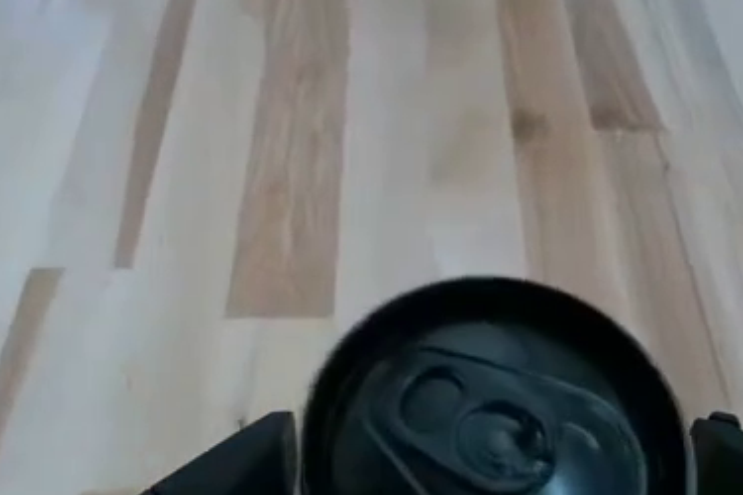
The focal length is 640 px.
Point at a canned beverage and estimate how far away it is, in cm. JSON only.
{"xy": [498, 468], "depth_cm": 10.0}
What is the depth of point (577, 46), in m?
0.38
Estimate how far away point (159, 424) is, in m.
0.25
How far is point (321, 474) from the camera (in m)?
0.10
